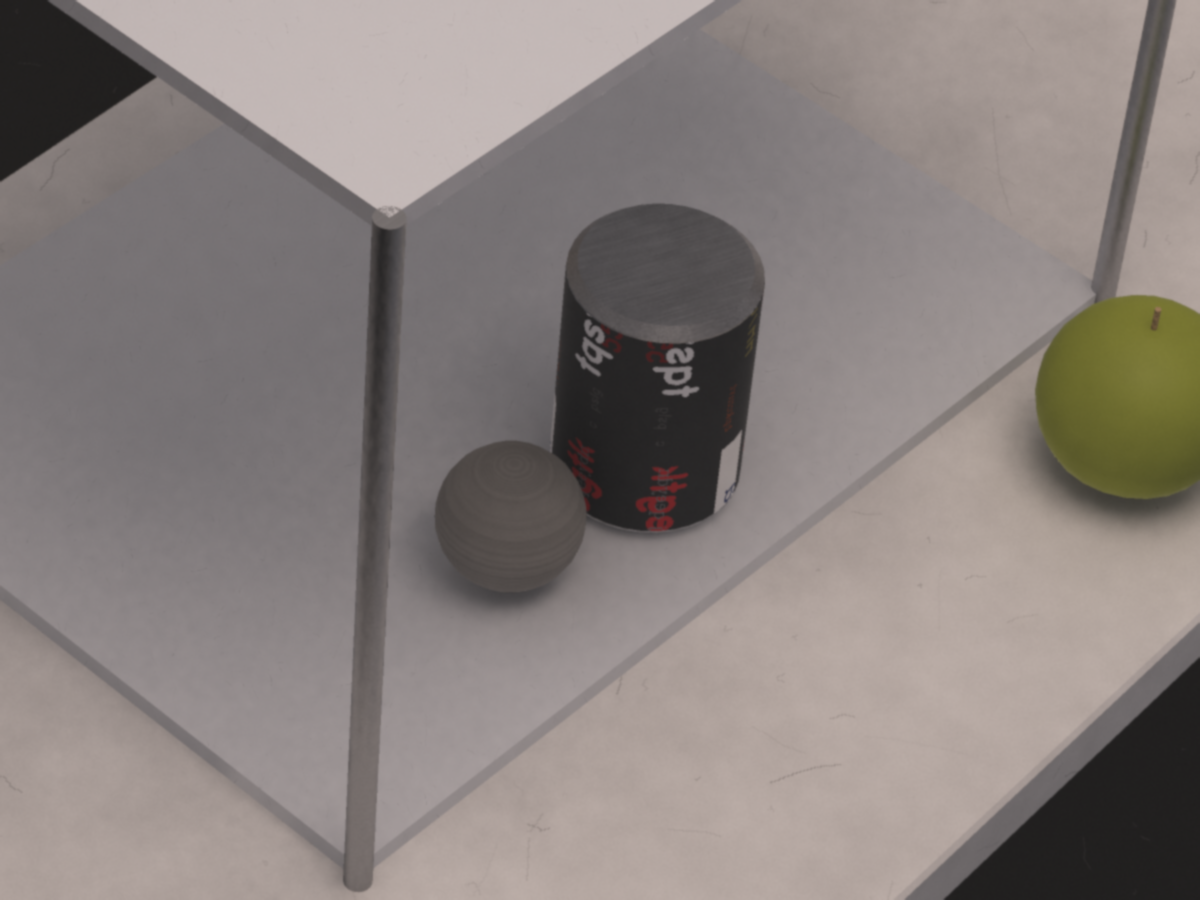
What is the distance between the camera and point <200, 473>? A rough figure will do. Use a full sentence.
Judging by eye, point <200, 473> is 6 feet from the camera.

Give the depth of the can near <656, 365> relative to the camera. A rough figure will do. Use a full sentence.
The can near <656, 365> has a depth from the camera of 5 feet.

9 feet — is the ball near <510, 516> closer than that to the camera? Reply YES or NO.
YES

